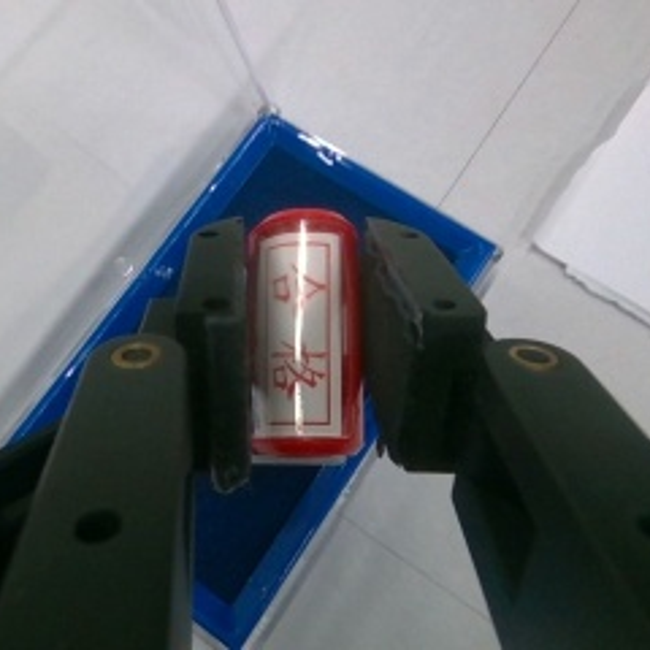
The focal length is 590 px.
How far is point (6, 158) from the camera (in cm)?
20.1
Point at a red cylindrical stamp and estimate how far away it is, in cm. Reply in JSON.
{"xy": [304, 239], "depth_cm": 10.8}
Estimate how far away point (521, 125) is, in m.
0.20
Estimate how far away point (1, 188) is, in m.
0.20
